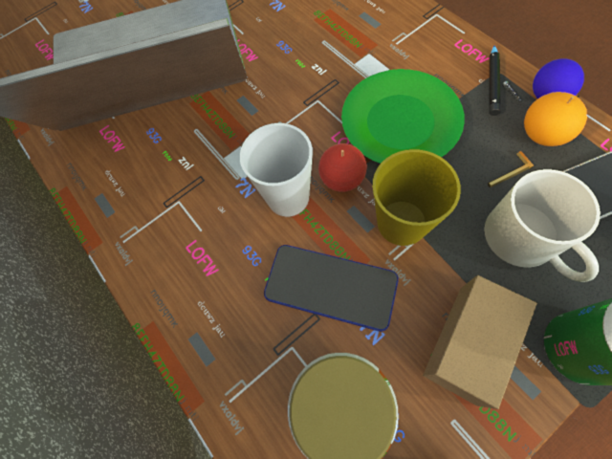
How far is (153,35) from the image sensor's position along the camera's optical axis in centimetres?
62.8

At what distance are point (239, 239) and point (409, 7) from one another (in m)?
0.471

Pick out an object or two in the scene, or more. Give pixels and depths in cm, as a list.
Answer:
- hex key [513,172]: 48.5 cm
- plate [402,114]: 53.6 cm
- phone [332,287]: 44.8 cm
- marker [494,82]: 53.1 cm

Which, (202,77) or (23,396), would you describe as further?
(202,77)

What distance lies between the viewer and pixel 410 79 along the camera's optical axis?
54.7 cm

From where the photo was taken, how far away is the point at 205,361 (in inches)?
17.18

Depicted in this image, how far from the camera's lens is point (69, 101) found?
1.580 feet

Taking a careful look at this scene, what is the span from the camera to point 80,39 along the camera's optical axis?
2.097ft

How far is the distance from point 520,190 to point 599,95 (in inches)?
50.59

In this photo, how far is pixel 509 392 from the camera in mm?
398

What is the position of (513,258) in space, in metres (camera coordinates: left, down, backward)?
(-0.237, 0.033, -0.435)

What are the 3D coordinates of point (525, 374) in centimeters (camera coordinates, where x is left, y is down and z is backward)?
(-23.3, 15.4, -40.4)

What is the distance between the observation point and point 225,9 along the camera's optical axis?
0.637m

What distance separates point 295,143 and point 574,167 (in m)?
0.352

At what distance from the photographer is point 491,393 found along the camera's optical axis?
0.345 metres

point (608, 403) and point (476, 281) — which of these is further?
point (608, 403)

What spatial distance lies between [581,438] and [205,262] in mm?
1083

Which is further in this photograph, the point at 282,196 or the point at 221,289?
the point at 221,289
